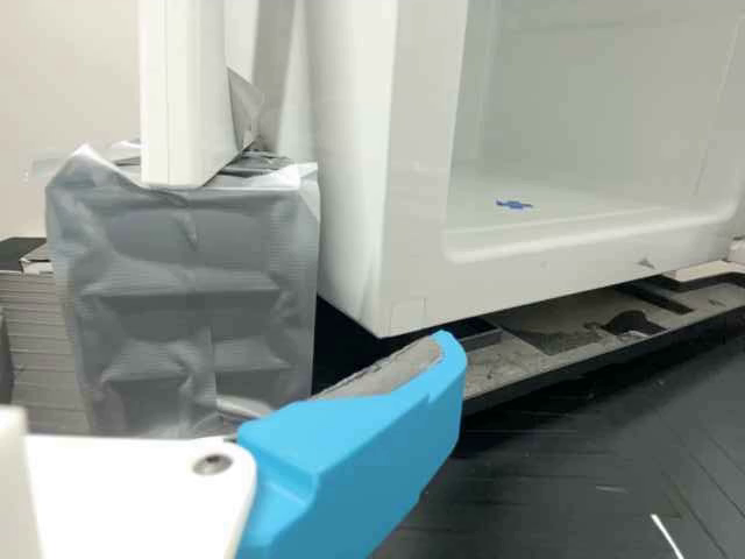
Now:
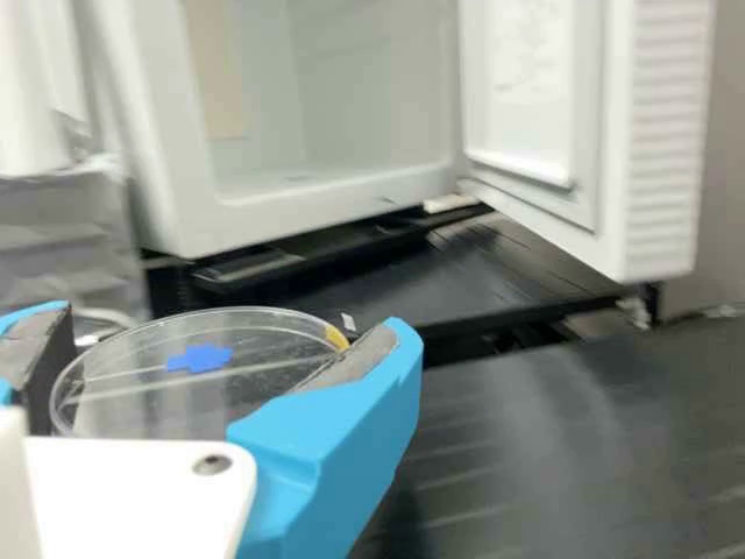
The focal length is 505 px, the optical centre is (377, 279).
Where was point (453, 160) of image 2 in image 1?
[734, 213]
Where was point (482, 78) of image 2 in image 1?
out of view
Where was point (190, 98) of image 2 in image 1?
[449, 86]
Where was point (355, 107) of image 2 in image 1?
[576, 109]
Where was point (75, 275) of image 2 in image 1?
[221, 347]
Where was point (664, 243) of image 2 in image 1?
out of view
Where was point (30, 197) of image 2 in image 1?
[180, 221]
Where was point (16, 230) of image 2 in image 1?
[149, 269]
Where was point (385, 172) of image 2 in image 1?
[650, 222]
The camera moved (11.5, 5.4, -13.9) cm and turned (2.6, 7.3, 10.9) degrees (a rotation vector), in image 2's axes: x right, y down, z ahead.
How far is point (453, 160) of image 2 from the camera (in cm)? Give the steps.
Same point in image 1: (734, 213)
Lens distortion: small
Without the rotation = (734, 213) rotated by (-2.6, -7.3, -10.9) degrees = (628, 185)
Shift in x = 628 - 453 = 175 px
Pixels from centre = 628 - 377 = 251 px
Depth = (focal length · move right - pixels from centre · move ahead) / shift = (505 · 11.5 - 251 · (-13.9)) / 175 = (5807.5 - (-3488.9)) / 175 = 9296.4 / 175 = 53.1 cm
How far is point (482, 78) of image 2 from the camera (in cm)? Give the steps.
Same point in image 1: out of view, so can't triangulate
Depth by eye ≈ 45.3 cm
